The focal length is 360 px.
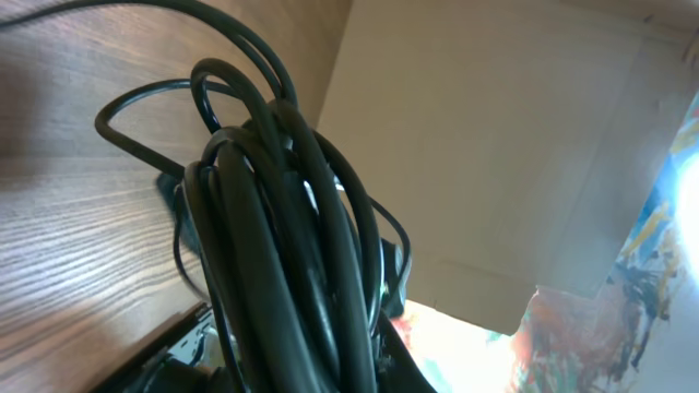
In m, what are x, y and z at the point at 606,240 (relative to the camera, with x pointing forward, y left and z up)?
(0.838, -0.613, -0.103)

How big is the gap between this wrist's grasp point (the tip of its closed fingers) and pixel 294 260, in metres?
0.03

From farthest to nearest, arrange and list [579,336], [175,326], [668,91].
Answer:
[579,336], [668,91], [175,326]

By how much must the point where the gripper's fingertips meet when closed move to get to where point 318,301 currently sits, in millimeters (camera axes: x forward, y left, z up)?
(-20, 6, 12)

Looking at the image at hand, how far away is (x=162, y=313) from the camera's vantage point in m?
0.47

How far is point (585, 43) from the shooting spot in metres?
0.77

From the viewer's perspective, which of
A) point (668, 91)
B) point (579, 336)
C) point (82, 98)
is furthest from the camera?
point (579, 336)

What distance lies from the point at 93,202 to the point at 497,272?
2.780 ft

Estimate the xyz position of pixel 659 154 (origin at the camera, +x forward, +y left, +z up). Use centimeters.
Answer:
(78.8, -69.5, 9.7)

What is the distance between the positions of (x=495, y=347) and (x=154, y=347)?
2460mm

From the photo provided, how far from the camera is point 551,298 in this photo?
2260 millimetres

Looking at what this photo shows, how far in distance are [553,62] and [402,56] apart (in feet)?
1.11

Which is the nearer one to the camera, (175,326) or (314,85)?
(175,326)

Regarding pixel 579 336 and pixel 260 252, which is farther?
pixel 579 336

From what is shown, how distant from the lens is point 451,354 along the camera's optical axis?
8.182ft

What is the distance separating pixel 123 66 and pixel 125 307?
0.26m

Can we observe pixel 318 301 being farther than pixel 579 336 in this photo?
No

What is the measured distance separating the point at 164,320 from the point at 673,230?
8.625ft

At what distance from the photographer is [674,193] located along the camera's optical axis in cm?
202.6

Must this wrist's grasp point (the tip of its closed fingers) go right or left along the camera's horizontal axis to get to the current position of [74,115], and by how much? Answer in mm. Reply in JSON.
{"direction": "left", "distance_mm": 202}

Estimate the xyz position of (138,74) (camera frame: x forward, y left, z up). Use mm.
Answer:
(302, 182, 106)

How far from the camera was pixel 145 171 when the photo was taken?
351mm

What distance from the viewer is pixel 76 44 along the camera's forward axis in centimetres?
24.4

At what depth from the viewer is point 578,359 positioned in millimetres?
2290

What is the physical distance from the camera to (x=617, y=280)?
84.23 inches

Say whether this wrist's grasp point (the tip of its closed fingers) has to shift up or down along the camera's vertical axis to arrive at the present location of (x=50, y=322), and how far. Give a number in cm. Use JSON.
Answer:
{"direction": "down", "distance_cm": 7.3}

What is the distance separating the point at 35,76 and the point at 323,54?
0.60 m
